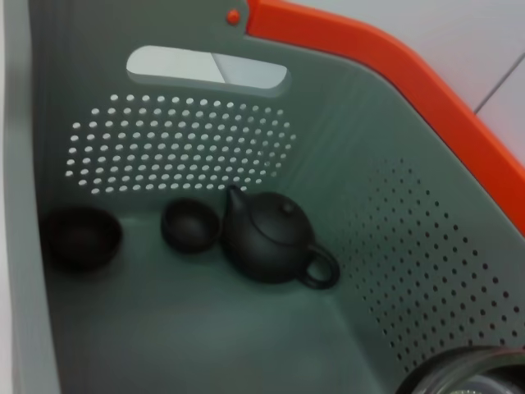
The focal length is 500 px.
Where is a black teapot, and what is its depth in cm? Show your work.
Location: (268, 238)
Edges: (277, 282), (287, 198)
Size in pixels = sqrt((287 - 277)**2 + (282 - 198)**2) = 85 px
Actual size ~ 6.8 cm
Distance from the camera = focal length * actual size / size in pixels = 500 * 6.8 / 85 = 40.0 cm
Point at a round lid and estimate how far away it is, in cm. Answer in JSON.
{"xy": [276, 215], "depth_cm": 39.1}
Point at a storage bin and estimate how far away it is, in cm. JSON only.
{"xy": [407, 188], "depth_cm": 35.1}
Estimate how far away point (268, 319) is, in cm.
38.8
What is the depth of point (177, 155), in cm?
37.2
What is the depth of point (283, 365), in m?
0.366
